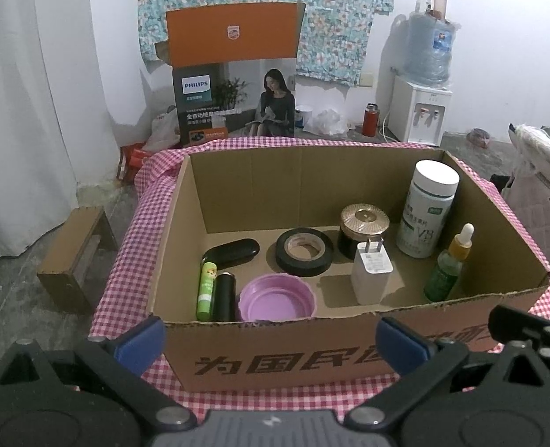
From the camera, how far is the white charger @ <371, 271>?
Roughly 11.9 inches.
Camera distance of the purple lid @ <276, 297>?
Roughly 13.0 inches.
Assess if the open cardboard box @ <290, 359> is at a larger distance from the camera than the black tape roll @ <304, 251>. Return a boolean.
False
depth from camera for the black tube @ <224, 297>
Roughly 12.4 inches.
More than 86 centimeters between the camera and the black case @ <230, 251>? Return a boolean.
False
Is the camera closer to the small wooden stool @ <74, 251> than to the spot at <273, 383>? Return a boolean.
False
